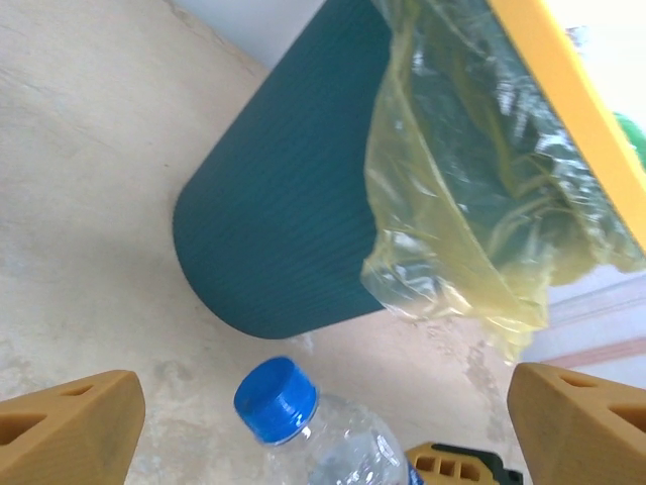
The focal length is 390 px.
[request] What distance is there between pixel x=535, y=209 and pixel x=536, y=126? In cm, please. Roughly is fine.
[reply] 4
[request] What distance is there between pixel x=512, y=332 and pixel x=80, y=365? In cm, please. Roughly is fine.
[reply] 29
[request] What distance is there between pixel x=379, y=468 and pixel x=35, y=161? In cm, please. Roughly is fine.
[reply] 32
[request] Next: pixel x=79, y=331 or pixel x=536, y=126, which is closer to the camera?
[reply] pixel x=536, y=126
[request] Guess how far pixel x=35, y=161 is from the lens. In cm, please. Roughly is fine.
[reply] 30
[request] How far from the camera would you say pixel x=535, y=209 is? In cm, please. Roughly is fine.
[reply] 17
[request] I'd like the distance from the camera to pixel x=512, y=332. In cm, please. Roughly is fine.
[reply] 26
